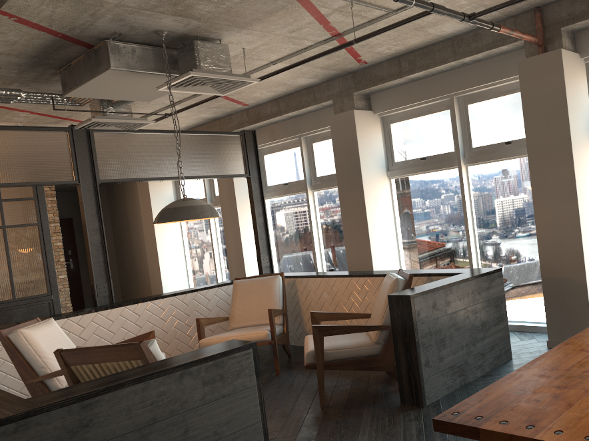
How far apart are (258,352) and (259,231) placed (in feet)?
6.32

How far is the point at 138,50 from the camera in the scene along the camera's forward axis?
5.37 metres

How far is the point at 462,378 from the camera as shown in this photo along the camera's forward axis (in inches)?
165

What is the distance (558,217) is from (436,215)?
202cm

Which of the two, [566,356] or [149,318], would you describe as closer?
[566,356]

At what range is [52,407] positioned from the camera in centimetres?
274

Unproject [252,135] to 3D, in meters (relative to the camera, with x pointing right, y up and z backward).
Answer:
(-0.54, 1.18, -8.26)

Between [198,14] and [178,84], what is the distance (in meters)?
0.81

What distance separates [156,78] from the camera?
561cm

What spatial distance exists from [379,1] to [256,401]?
3071 mm

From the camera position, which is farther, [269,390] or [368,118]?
[368,118]

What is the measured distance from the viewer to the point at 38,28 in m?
4.97

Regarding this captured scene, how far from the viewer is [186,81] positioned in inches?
203

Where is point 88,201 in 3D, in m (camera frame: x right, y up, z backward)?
(-2.11, 0.21, -7.11)

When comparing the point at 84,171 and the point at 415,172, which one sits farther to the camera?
the point at 84,171

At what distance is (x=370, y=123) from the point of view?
22.3 ft

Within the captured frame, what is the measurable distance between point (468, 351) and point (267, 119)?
16.2ft

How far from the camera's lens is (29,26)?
16.2 ft

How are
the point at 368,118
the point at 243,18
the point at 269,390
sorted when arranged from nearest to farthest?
the point at 243,18 < the point at 269,390 < the point at 368,118

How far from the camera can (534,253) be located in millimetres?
5323

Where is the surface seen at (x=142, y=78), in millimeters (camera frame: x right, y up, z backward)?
(-1259, 1256, -5612)

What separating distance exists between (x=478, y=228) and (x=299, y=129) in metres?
3.19

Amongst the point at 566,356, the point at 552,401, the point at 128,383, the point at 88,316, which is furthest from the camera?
the point at 88,316
